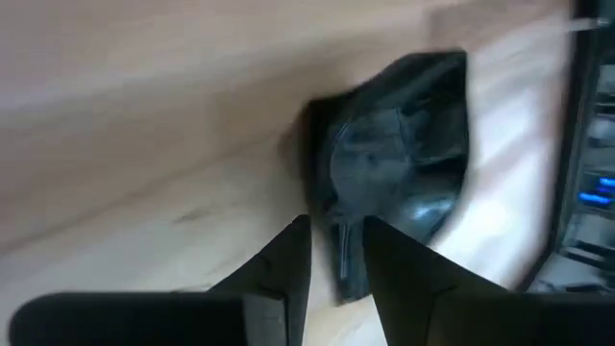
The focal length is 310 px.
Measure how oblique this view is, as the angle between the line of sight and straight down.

40 deg.

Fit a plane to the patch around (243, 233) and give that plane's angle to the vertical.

90 deg.

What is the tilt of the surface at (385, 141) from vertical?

83 deg.

